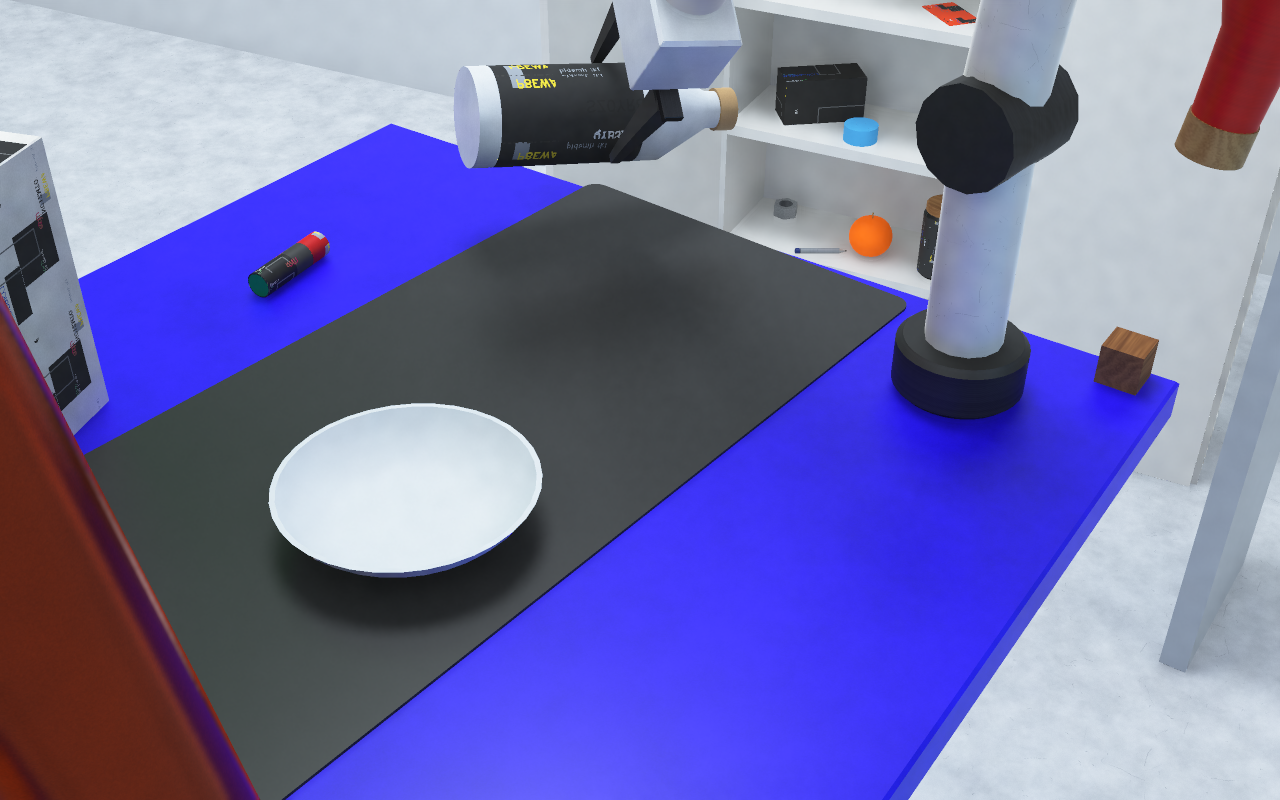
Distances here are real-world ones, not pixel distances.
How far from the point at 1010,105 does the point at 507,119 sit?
34.5cm

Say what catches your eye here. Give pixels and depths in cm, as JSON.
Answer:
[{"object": "block", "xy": [1126, 360], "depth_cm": 86.3}, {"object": "battery", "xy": [288, 264], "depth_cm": 96.7}]

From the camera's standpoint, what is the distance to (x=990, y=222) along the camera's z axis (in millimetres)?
789

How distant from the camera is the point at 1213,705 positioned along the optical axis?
1.910 metres

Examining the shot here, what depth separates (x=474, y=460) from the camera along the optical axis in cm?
79.7

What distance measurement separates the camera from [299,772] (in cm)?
63.1

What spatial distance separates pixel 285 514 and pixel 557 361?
0.219 m

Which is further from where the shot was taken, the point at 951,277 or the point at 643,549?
the point at 951,277

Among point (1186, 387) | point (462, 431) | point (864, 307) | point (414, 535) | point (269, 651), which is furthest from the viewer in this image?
point (1186, 387)

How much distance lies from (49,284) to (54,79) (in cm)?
312.9

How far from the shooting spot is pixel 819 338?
91.9 cm

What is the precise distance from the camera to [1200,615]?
1894 mm

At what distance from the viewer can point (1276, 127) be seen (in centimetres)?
193.8

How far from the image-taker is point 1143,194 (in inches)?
81.51

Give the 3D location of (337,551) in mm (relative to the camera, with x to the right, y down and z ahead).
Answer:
(-155, 78, 740)

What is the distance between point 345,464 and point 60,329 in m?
0.179

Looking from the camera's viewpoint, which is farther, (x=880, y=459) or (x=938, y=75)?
(x=938, y=75)

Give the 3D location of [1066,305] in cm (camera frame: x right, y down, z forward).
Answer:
(65.5, -14.5, 221.7)
